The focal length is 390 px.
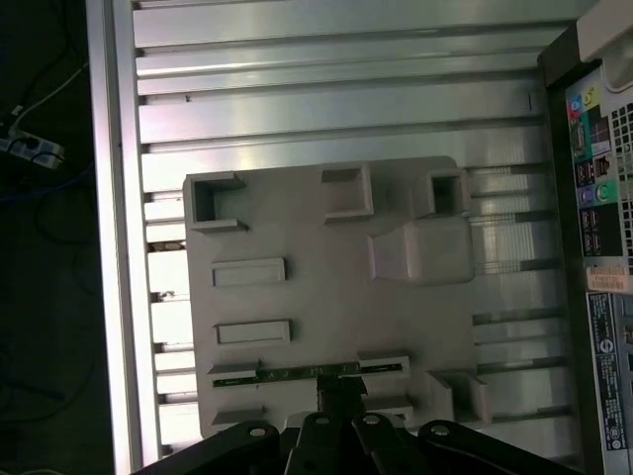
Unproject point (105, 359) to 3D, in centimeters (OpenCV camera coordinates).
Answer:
(-59.9, 33.3, 111.1)

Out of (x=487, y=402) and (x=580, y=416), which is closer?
(x=487, y=402)

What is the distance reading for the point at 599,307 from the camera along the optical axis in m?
0.297

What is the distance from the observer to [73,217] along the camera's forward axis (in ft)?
3.675

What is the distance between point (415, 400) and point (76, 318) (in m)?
1.115

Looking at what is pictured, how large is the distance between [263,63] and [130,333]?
9.54 inches

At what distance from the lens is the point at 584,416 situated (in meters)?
0.296

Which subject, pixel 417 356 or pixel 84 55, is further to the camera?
pixel 84 55

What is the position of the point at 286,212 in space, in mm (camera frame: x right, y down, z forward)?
(-22, -24, 305)

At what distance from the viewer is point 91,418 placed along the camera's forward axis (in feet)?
3.632

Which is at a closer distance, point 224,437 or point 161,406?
point 224,437

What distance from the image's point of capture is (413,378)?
0.303 metres

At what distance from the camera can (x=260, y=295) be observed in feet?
0.989

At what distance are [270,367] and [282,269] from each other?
0.252 ft

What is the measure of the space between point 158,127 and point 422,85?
0.217 meters

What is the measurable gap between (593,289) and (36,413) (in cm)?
136.9

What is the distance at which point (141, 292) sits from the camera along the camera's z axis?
1.009 feet

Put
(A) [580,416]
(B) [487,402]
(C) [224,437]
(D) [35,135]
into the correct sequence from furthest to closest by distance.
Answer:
(D) [35,135]
(A) [580,416]
(B) [487,402]
(C) [224,437]

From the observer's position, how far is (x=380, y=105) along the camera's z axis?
0.318 m

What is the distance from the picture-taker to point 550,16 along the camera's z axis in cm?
32.3

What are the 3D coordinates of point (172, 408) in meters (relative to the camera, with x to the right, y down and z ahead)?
(-0.111, 0.129, 0.304)

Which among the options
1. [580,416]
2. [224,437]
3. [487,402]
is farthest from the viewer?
[580,416]

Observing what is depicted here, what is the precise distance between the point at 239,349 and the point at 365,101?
220 millimetres
